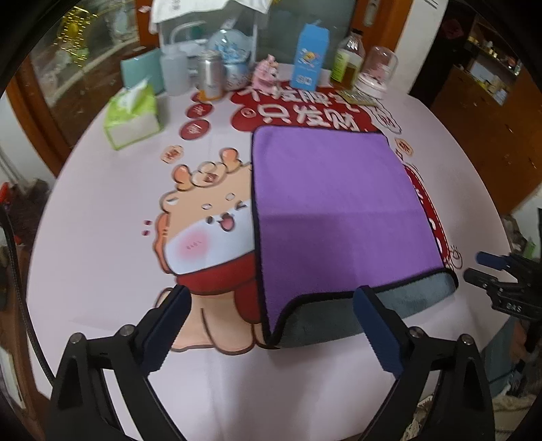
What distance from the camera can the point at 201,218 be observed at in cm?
24.2

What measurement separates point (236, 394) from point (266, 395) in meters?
0.03

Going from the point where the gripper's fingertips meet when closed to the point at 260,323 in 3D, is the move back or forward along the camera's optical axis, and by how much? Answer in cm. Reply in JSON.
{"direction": "forward", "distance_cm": 6.5}

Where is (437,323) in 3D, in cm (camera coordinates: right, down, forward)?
(24.1, 13.4, 20.4)

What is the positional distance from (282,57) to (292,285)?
84.8cm

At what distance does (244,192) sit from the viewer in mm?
265

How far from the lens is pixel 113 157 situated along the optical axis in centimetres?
27.7

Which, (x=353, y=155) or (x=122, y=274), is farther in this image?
(x=353, y=155)

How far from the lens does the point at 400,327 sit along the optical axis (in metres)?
0.07

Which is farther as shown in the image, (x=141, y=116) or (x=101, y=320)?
(x=141, y=116)

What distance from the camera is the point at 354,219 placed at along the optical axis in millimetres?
259

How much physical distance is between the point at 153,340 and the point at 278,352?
0.495 ft

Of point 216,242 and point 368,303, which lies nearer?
point 368,303

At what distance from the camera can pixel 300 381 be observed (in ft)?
0.56

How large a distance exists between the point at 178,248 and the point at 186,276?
0.113ft

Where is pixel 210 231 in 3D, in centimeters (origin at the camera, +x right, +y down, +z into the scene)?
(-6.9, 0.2, 23.6)

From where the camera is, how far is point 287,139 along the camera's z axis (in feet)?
1.04

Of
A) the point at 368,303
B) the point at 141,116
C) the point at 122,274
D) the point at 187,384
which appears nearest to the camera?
the point at 368,303

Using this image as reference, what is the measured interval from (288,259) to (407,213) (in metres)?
0.21

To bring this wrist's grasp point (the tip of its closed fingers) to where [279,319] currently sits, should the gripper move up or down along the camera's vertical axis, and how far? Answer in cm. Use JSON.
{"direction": "down", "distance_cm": 4.4}

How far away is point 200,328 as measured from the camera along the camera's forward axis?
186mm

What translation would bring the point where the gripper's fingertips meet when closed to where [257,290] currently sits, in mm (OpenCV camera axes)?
(-13, 28, 80)

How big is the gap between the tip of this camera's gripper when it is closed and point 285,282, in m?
0.09

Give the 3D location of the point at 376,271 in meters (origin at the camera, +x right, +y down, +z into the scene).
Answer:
(0.131, 0.051, 0.229)

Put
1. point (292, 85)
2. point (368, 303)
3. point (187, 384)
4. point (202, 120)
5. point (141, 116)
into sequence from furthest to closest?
1. point (292, 85)
2. point (202, 120)
3. point (141, 116)
4. point (187, 384)
5. point (368, 303)

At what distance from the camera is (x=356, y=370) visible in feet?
0.58

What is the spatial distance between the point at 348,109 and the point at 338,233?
34.8cm
